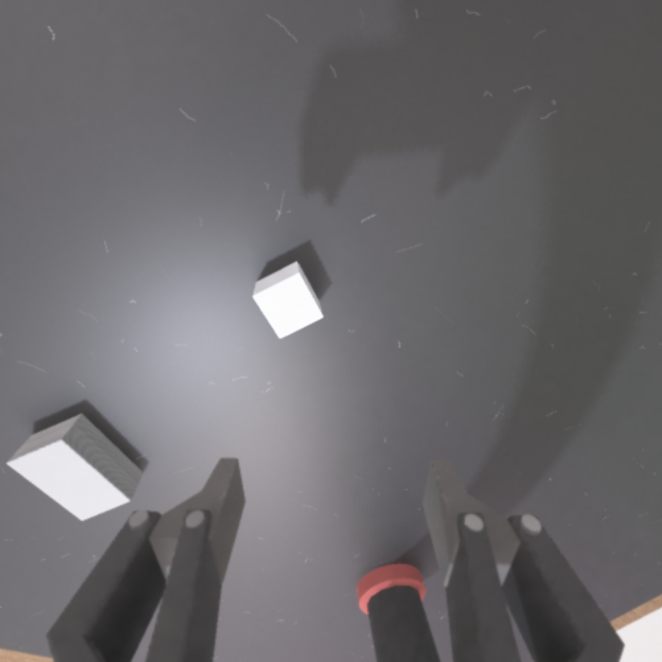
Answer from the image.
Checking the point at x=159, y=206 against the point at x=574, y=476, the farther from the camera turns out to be the point at x=574, y=476.
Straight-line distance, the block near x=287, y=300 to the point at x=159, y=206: 10.1 centimetres.
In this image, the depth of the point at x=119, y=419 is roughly 28.3 centimetres.
